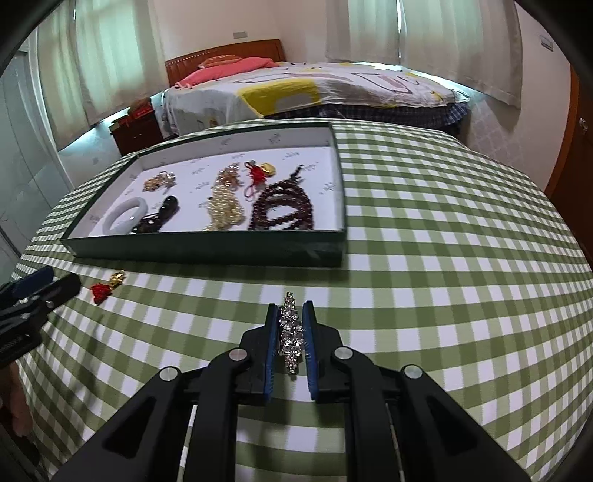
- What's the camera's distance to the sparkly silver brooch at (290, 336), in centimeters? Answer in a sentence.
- The depth of the sparkly silver brooch at (290, 336) is 11.1 centimeters.
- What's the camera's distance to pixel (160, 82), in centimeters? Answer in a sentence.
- From the lens, pixel (160, 82) is about 146.7 centimeters away.
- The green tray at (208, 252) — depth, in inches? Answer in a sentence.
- The range from the camera to the green tray at (208, 252) is 6.1 inches.
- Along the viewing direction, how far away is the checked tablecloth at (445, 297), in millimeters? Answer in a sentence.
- The camera sees the checked tablecloth at (445, 297) at a depth of 127 millimeters.
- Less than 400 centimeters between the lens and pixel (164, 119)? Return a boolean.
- True
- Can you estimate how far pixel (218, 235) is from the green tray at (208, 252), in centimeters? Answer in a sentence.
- The estimated distance from pixel (218, 235) to the green tray at (208, 252) is 2.4 centimeters.
